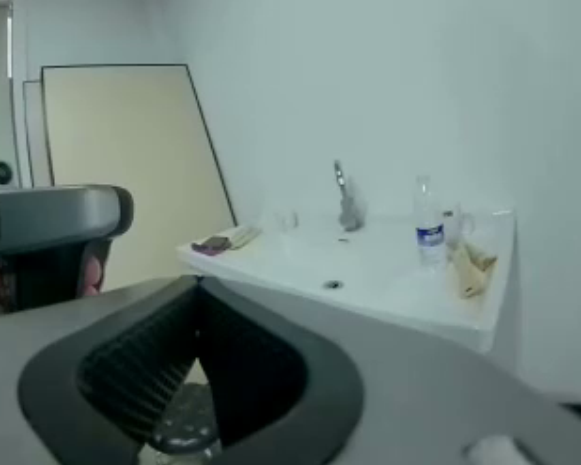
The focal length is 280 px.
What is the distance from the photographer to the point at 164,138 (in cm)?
139.9

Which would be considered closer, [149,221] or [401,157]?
[401,157]

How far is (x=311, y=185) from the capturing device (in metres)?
1.224

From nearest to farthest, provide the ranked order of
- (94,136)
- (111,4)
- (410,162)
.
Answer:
(410,162), (94,136), (111,4)

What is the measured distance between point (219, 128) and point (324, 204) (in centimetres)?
76.2

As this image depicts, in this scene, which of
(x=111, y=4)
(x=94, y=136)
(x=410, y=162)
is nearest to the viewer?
(x=410, y=162)

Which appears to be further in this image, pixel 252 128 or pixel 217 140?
pixel 217 140

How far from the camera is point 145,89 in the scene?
1.328m

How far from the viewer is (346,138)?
104.1 centimetres

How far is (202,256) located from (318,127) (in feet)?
2.202

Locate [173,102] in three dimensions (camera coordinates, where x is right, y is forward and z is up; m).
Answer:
(-0.669, 1.443, 0.744)

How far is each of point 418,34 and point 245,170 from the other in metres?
1.012

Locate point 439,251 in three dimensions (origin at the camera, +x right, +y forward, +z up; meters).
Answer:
(0.348, 0.691, -0.056)

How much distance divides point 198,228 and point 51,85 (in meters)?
1.120

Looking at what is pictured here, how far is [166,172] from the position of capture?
1403 mm

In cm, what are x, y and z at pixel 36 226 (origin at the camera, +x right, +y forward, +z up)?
(-11.0, 9.7, -0.6)

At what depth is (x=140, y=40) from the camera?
1.481m

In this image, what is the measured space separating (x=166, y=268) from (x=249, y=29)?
1277 millimetres

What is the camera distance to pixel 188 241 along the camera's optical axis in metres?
1.479

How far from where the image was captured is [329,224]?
1.181 m

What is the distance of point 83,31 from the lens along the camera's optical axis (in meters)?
1.210

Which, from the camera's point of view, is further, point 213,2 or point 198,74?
point 198,74

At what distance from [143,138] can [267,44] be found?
32.47 inches
